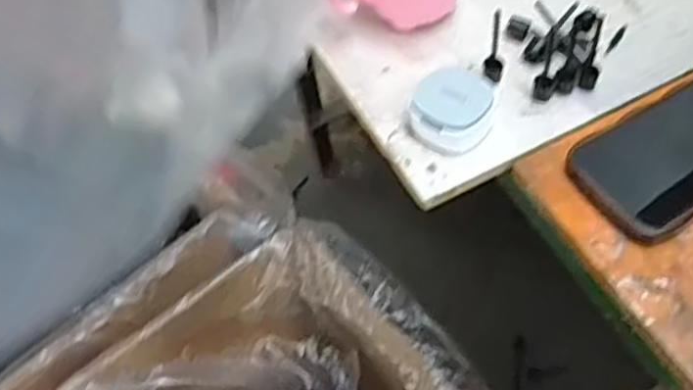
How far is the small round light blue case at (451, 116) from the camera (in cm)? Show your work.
Edges: (451, 65), (451, 155)
Real span ≈ 6.1 cm
Span in pixels = 155 - 65 = 90 px
Focal length ≈ 700 px
Distance from the camera = focal length · real span / span in pixels = 700 · 6.1 / 90 = 47.4 cm
